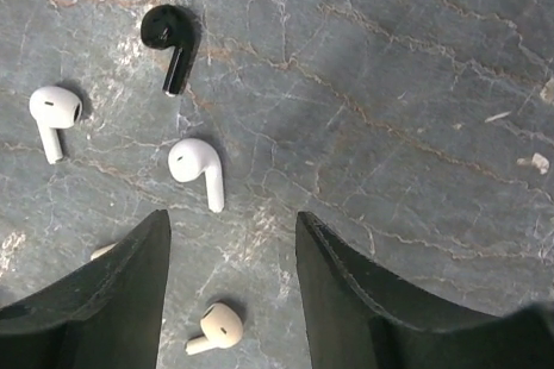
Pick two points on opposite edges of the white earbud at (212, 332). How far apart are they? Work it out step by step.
Physical span ≈ 1.6 cm
Endpoints: (200, 325), (233, 345)
Span in pixels = √((233 − 200)² + (345 − 325)²) = 39 px
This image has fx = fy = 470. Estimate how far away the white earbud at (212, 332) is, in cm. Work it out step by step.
Distance = focal length × physical span ÷ span in pixels = 470 × 1.6 ÷ 39 = 19.3 cm
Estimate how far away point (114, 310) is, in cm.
8.3
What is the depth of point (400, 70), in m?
0.160
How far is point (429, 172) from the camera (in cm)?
17.0
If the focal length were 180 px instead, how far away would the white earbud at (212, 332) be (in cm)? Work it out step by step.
Distance = focal length × physical span ÷ span in pixels = 180 × 1.6 ÷ 39 = 7.4 cm
